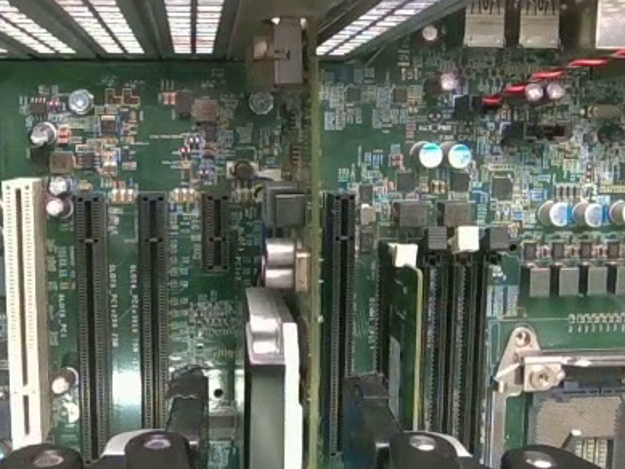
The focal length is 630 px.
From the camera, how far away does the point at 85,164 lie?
0.199 metres

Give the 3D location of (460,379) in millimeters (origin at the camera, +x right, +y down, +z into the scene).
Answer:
(51, 51, 232)

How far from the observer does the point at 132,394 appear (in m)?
0.213

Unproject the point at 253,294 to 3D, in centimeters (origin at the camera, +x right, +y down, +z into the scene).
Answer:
(-1.5, 1.5, 16.1)

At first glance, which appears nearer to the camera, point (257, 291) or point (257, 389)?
point (257, 389)

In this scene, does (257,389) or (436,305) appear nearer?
(257,389)

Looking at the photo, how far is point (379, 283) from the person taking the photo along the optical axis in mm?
221

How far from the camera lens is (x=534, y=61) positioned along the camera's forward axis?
221 millimetres

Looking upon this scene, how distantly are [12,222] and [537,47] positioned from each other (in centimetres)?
17.3

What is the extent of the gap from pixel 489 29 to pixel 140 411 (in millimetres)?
169

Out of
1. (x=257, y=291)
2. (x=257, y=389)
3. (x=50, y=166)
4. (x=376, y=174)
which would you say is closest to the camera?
(x=257, y=389)

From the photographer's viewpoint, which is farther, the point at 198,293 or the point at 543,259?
the point at 543,259

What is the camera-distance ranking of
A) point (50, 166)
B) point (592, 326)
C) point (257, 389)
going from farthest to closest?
1. point (592, 326)
2. point (50, 166)
3. point (257, 389)

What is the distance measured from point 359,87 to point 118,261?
0.099 metres

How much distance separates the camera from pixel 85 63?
19.5 centimetres

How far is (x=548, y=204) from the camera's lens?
0.227 metres

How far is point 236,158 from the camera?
20.8cm

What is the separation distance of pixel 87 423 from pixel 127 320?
0.038 m

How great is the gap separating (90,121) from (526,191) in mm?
150

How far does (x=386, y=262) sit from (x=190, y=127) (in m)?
0.079

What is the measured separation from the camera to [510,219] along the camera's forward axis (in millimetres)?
229

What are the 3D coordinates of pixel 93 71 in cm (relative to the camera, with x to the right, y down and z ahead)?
(-7.1, -5.3, 19.6)

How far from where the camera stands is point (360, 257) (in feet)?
0.723
